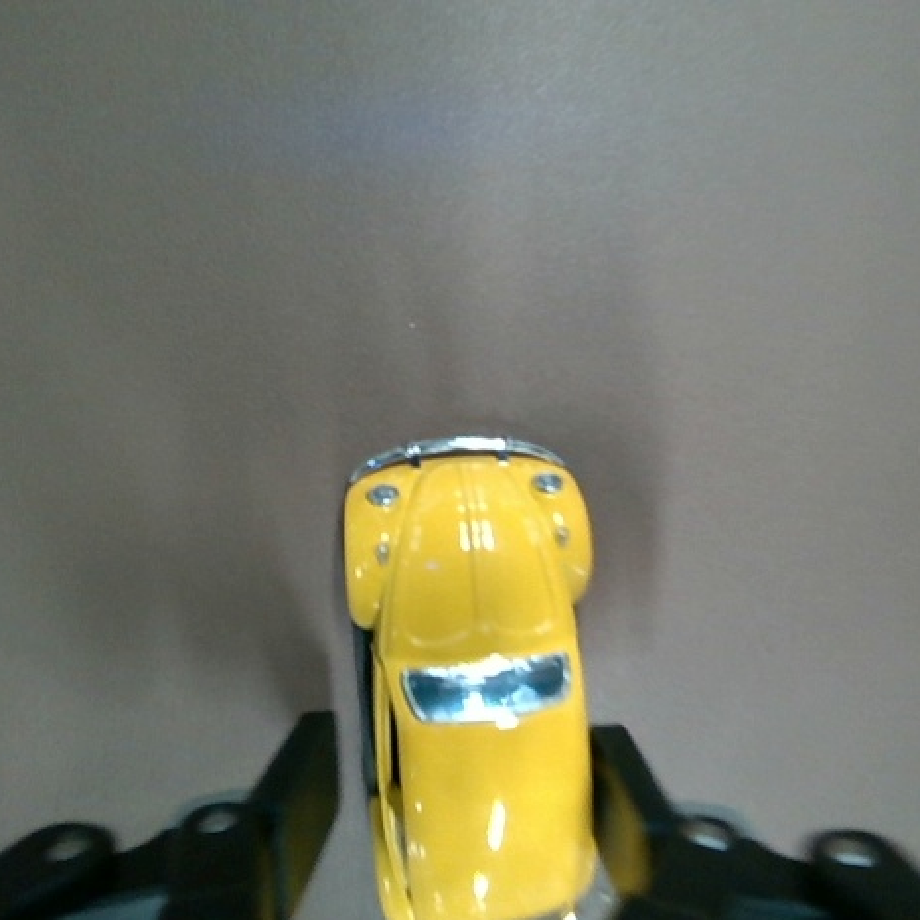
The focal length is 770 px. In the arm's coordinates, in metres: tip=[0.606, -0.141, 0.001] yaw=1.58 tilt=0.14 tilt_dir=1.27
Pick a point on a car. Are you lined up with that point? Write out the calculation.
Car: pixel (468, 547)
Where the gripper would land: (469, 754)
Offset right in the image ≈ -0.002 m
Offset up in the image ≈ 0.054 m
Image right, in the arm's axes = (cos(yaw), sin(yaw)) = (cos(1.58), sin(1.58)) = (-0.009, 1.000)
Image up, in the arm's axes = (-sin(yaw), cos(yaw)) = (-1.000, -0.009)
Move = offset right × image right + offset up × image up = -0.002 × (-0.009, 1.000) + 0.054 × (-1.000, -0.009) = (-0.054, -0.002) m
New position = tip + move = (0.606, -0.141) + (-0.054, -0.002) = (0.552, -0.143) m
Distance to move = √((-0.054)² + (-0.002)²) = 0.054 m
Lined up (within 0.02 m)? 0.054 ≥ 0.02, so no
